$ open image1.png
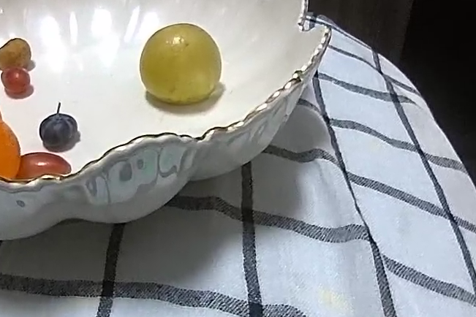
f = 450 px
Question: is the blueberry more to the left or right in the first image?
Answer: Left.

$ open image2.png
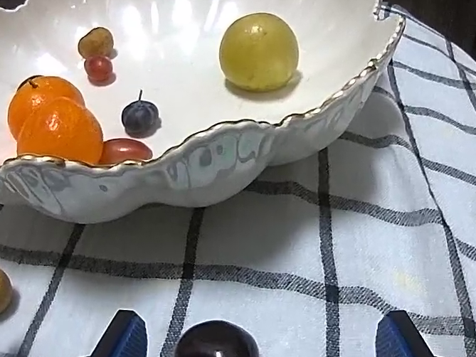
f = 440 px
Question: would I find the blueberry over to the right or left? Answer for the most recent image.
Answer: Left.

